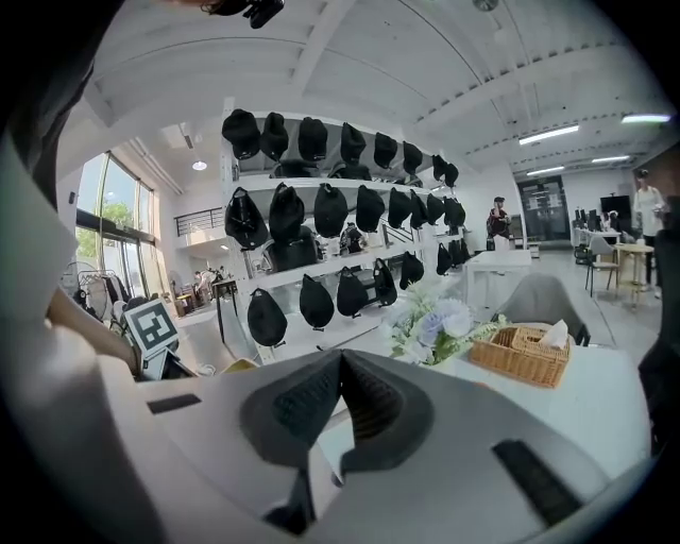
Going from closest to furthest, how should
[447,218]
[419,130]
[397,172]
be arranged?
[447,218] → [397,172] → [419,130]

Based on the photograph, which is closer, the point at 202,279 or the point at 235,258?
the point at 235,258

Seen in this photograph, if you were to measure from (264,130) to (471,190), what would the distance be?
514.4cm

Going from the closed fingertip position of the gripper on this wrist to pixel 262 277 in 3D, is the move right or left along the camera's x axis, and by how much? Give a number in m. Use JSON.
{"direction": "left", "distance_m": 0.328}

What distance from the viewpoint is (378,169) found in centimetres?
150.3

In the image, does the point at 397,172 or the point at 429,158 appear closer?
the point at 429,158

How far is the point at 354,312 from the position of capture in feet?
2.619

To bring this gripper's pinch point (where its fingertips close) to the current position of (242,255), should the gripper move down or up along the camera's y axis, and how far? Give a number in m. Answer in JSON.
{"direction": "up", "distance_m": 0.122}

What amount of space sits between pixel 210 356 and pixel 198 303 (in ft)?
12.344

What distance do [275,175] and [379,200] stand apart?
0.598 m

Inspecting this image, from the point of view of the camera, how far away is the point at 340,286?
0.761m

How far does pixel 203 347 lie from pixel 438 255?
2801mm

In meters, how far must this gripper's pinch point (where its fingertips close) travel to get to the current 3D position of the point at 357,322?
0.837

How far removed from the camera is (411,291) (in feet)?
1.126

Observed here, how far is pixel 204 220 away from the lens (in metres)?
4.314

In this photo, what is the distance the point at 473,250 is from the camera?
3.756 meters

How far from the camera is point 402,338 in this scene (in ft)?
0.929

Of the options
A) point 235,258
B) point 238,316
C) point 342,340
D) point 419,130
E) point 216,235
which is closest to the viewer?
point 235,258

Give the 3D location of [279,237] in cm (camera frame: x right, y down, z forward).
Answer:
(-26.3, -14.6, 63.8)

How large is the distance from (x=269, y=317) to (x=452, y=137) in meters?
3.909

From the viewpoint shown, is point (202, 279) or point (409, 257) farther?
point (202, 279)

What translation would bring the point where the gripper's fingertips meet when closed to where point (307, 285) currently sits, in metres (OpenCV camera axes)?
(-0.145, 0.002, 0.570)

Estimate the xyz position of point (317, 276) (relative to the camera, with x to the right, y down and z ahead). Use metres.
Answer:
(-0.121, 0.021, 0.745)

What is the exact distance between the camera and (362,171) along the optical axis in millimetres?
1062

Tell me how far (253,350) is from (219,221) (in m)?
5.215

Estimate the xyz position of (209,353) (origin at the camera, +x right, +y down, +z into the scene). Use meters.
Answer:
(-1.531, 0.932, 1.418)

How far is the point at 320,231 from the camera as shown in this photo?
2.486ft
